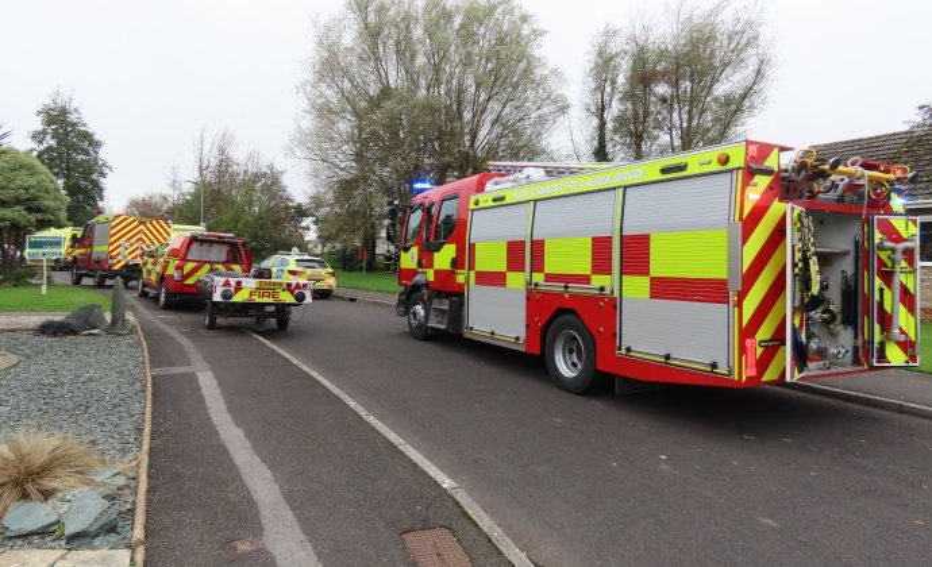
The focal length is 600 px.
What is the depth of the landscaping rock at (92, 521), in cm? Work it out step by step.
Edge pixels: (61, 517), (116, 517)
Actual span ~ 29.7 cm
Span in the image = 116 - 61 = 55 px
Depth = focal length * actual span / span in the image = 600 * 29.7 / 55 = 324.0 cm
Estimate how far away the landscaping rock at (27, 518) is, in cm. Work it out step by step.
Edge pixels: (2, 523), (59, 514)
Actual span ~ 31.3 cm
Span in the image = sqrt((59 - 2)**2 + (523 - 514)**2) = 58 px
Depth = focal length * actual span / span in the image = 600 * 31.3 / 58 = 323.8 cm
